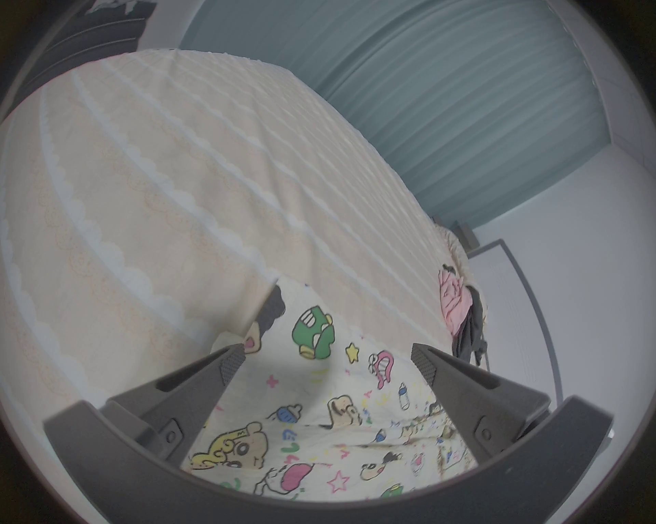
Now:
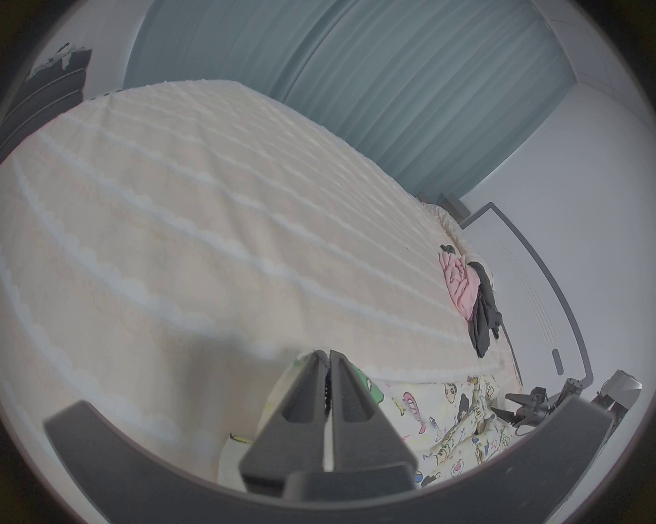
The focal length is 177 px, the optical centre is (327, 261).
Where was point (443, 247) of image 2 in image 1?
[445, 266]
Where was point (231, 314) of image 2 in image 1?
[256, 241]
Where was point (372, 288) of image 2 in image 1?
[371, 269]
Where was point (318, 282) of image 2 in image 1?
[329, 246]
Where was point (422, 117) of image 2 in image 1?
[453, 143]
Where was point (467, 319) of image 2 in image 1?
[453, 335]
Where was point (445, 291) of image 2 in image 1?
[437, 302]
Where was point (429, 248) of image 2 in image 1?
[431, 263]
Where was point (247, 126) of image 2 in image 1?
[293, 112]
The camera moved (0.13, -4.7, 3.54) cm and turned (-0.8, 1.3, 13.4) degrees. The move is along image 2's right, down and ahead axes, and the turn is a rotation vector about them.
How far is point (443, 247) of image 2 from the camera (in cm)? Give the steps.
Same point in image 1: (445, 266)
Lens distortion: too large to triangulate
Estimated depth: about 70.1 cm
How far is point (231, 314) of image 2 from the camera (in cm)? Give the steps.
Same point in image 1: (256, 241)
Lens distortion: too large to triangulate
Estimated depth: about 12.7 cm
